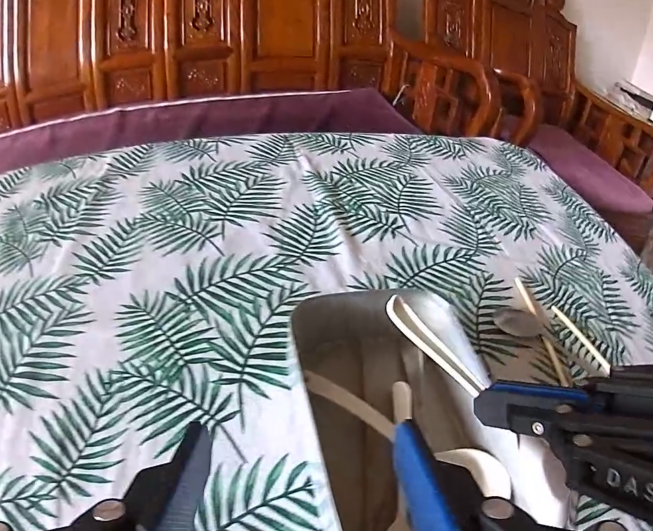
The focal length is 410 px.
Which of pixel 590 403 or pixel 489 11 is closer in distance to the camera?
pixel 590 403

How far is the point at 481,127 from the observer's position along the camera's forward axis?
812mm

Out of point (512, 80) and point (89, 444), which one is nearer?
point (89, 444)

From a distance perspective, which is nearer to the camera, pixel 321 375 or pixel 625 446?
pixel 625 446

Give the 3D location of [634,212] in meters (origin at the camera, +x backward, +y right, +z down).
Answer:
(-1.015, 0.954, -0.203)

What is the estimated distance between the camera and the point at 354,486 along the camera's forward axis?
23.7 cm

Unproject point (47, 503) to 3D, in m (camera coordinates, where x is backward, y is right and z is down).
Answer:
(-0.191, -0.184, 0.150)

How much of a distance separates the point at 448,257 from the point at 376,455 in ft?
0.81

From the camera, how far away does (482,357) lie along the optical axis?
1.099 feet

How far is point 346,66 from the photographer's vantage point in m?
1.20

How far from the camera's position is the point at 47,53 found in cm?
91.6

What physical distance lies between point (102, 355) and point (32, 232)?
9.28 inches

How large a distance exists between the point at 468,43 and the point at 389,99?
1.324 feet

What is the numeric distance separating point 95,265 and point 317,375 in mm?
253

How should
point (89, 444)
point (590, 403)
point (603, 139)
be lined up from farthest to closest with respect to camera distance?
point (603, 139), point (89, 444), point (590, 403)

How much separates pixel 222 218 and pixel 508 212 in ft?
1.25

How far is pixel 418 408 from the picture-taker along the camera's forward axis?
0.945 feet

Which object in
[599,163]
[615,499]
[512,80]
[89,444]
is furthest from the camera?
[599,163]

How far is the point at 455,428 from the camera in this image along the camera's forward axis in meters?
0.28

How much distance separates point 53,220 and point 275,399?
0.36 m

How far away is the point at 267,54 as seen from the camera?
3.688 ft

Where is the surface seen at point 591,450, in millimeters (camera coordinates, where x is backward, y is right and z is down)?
(-106, 90, 57)

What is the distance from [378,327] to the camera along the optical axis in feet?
1.06
